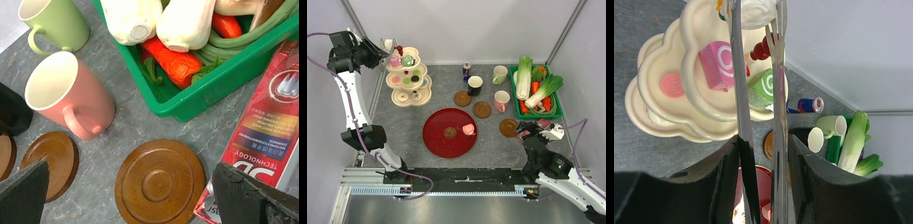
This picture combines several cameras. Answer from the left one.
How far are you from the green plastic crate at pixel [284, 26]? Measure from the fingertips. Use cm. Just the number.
22.3
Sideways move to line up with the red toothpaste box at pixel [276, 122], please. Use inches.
5.2 to the right
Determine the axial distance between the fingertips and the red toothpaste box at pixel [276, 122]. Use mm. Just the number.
92
